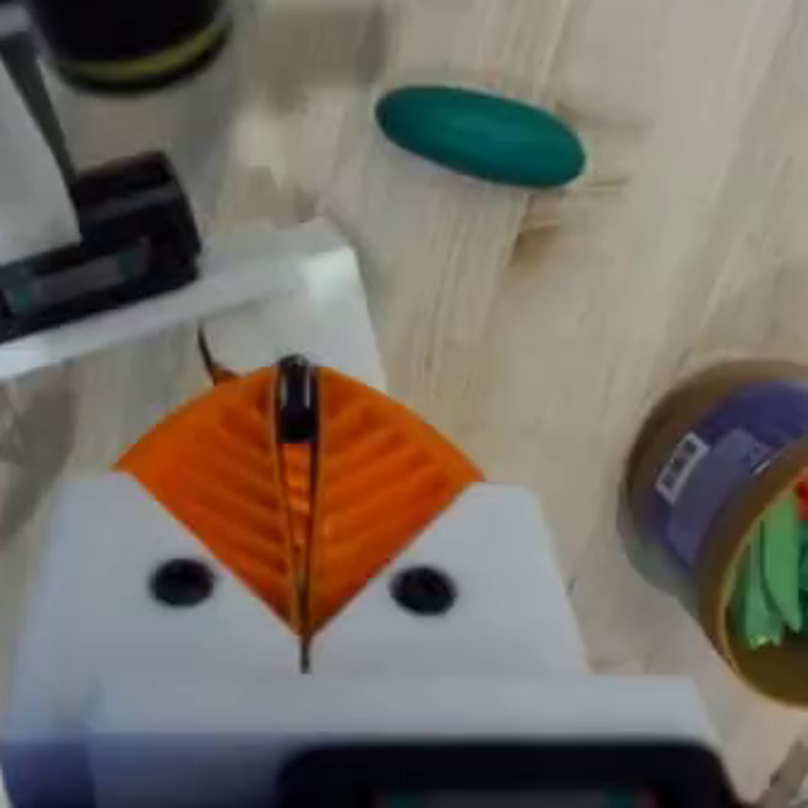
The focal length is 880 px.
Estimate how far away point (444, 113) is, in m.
0.35
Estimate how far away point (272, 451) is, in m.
0.15
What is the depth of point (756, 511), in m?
0.35
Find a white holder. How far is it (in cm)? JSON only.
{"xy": [276, 300], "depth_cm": 20.3}
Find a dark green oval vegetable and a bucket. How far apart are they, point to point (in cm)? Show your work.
Dark green oval vegetable: pixel (478, 130), depth ≈ 35.0 cm
Bucket: pixel (703, 485), depth ≈ 38.4 cm
Offset across the image ≈ 18.1 cm
Depth offset = 38.4 - 35.0 = 3.4 cm
Total distance = sqrt(offset across the image^2 + depth offset^2) = sqrt(18.1^2 + 3.4^2) = 18.4 cm
